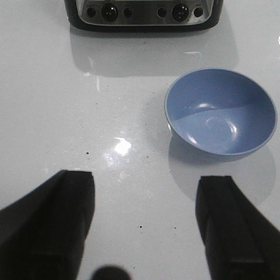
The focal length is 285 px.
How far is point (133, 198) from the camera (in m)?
0.336
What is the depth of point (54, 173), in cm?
35.2
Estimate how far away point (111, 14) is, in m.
0.466
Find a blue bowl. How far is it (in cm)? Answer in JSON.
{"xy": [219, 114], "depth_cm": 40.3}
